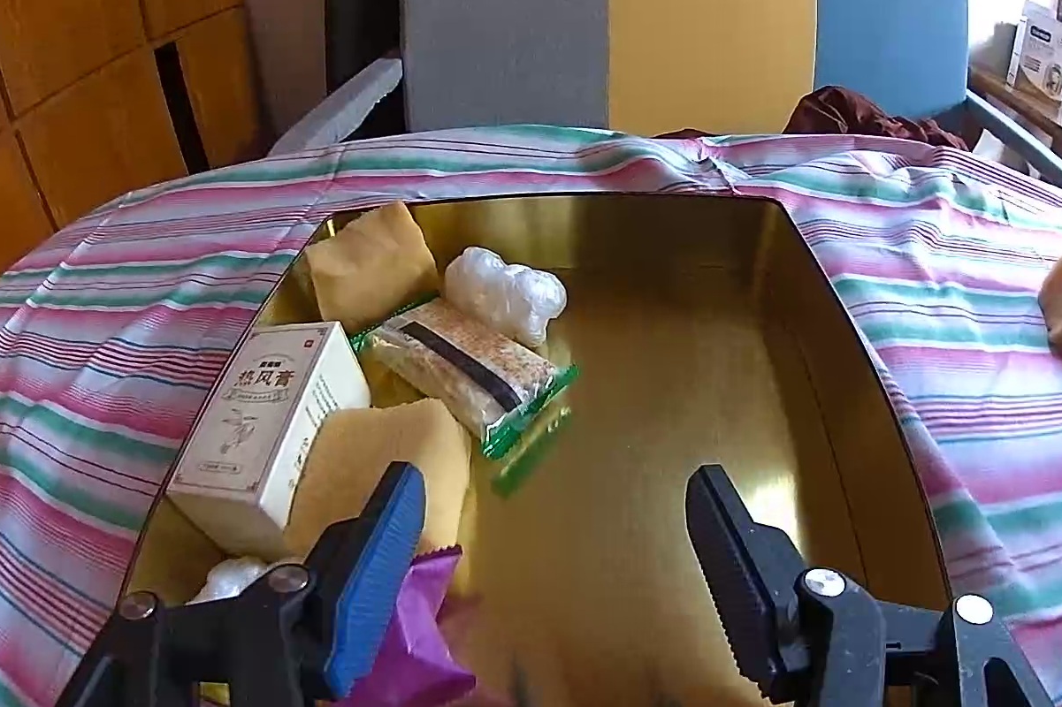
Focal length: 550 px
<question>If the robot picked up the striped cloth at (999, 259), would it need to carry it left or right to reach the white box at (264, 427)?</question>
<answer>Left</answer>
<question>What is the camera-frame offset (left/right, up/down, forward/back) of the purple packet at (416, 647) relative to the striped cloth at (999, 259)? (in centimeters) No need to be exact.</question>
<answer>Left: 43 centimeters, down: 15 centimeters, back: 21 centimeters</answer>
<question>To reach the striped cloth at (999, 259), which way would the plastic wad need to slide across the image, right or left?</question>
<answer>Right</answer>
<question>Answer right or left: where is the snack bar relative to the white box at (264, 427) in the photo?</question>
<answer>Right</answer>
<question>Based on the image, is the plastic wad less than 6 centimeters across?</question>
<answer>Yes</answer>
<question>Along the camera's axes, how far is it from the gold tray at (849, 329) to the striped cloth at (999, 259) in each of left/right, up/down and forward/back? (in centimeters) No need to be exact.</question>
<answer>Right: 26 centimeters, up: 6 centimeters, forward: 14 centimeters</answer>
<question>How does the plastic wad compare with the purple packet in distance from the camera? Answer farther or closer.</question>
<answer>Farther</answer>
